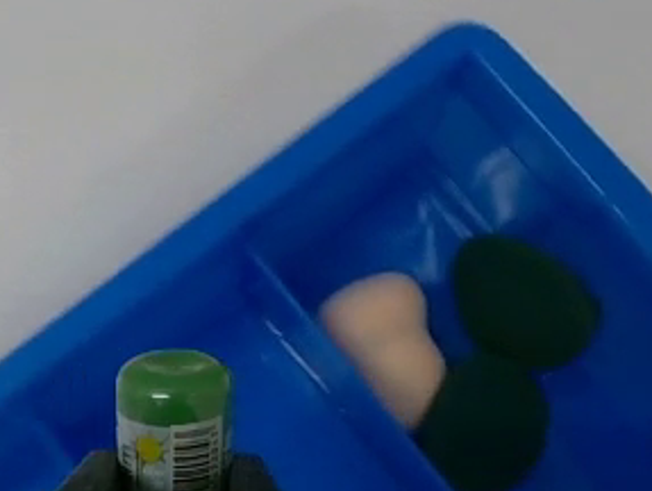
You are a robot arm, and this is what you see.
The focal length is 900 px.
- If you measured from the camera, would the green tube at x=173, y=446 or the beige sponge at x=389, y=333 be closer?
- The green tube.
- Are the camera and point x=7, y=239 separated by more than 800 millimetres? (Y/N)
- N.
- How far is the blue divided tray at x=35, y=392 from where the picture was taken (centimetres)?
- 23.9 centimetres.
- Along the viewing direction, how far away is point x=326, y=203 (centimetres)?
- 29.5 centimetres.
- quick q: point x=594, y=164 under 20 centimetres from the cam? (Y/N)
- N.
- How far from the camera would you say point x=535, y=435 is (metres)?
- 0.309 metres.
